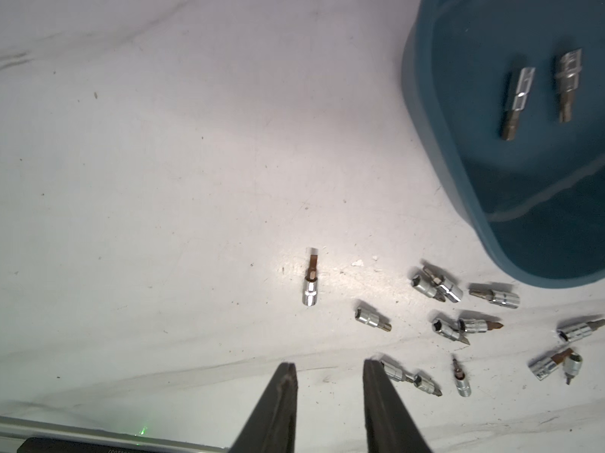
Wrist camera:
Getting the TCP in line with the dark teal storage box at <563, 197> takes 16.2 centimetres to the right and 2.9 centimetres up.
Projected onto the approach axis, the distance from the fingertips to the dark teal storage box at <563, 197> comes to 9.2 centimetres.
